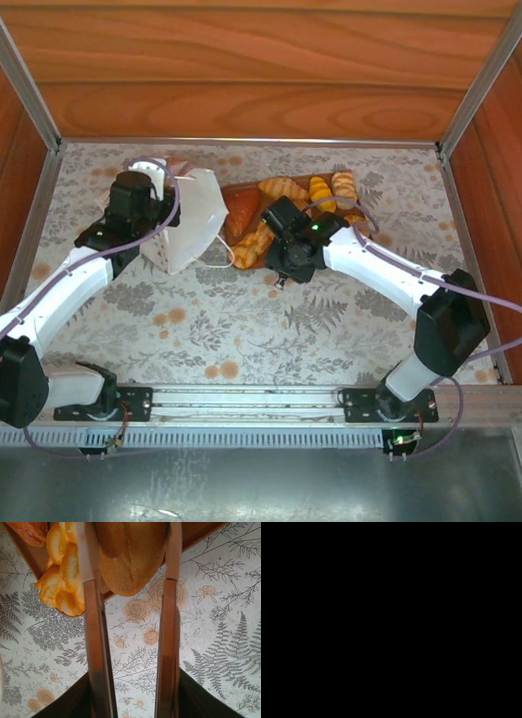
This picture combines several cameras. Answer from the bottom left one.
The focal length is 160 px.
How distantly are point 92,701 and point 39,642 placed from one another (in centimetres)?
22.9

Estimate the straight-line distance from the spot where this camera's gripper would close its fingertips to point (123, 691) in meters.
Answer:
0.160

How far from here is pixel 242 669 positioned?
18.3 centimetres

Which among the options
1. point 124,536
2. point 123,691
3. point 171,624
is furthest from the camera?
point 123,691

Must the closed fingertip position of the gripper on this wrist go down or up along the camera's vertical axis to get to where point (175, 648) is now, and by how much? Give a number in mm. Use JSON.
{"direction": "up", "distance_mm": 20}

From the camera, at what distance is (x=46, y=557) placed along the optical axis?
0.688 ft

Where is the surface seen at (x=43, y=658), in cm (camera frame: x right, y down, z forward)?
(-14.6, 6.1, 26.4)

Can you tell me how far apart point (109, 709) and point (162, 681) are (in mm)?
28

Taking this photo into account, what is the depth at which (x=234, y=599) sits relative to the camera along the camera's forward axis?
0.549ft

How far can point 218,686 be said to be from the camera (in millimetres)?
196

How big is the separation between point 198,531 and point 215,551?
0.090 feet

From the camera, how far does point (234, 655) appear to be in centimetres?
18.2

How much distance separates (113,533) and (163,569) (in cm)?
9.4

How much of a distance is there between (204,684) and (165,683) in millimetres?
158

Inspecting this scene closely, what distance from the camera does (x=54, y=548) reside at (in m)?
0.174

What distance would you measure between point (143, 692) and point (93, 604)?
193 mm

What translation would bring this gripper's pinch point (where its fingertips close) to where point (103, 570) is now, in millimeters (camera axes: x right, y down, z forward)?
(-23, -70, 22)

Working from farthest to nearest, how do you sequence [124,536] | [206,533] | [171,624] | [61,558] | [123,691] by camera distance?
[123,691], [61,558], [206,533], [124,536], [171,624]

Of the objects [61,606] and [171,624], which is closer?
[171,624]

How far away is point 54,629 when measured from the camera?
0.796 feet

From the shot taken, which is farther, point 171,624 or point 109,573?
point 109,573

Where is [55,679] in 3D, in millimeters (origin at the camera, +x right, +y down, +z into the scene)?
(-129, 99, 269)

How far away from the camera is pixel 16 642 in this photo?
272 mm

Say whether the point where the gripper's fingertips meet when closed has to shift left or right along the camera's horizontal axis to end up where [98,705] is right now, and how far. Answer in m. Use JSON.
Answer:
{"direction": "left", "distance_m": 0.017}

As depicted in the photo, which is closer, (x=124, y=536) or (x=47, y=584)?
(x=124, y=536)

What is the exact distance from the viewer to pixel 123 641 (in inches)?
8.49

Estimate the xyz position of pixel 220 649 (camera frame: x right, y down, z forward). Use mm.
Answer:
(104, 33, 184)
